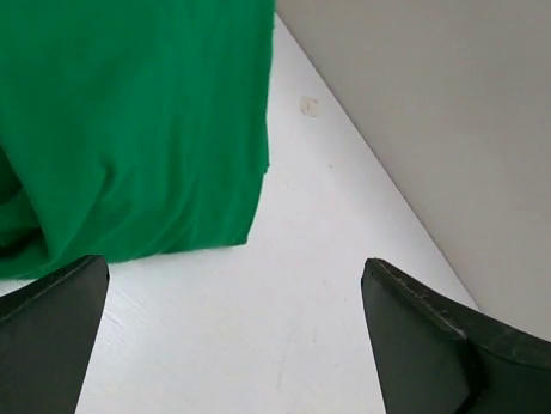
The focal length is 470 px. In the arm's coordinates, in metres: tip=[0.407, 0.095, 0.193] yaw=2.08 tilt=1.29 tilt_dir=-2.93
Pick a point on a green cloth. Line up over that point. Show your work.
Green cloth: pixel (112, 49)
Where the gripper would land: (22, 304)
Offset right in the image ≈ -0.006 m (as if seen from straight overhead; perspective puts the point's pixel right of the landing spot)
Offset up in the image ≈ 0.120 m
Image right, in the arm's axes = (cos(yaw), sin(yaw)) = (cos(2.08), sin(2.08)) = (-0.487, 0.873)
Image up, in the arm's axes = (-sin(yaw), cos(yaw)) = (-0.873, -0.487)
Move = offset right * image right + offset up * image up = -0.006 * (-0.487, 0.873) + 0.120 * (-0.873, -0.487) = (-0.102, -0.064) m
New position = tip + move = (0.407, 0.095) + (-0.102, -0.064) = (0.305, 0.031) m
Length of the move = sqrt((-0.102)^2 + (-0.064)^2) = 0.120 m
Already lined up (within 0.02 m)? 0.120 >= 0.02, so no
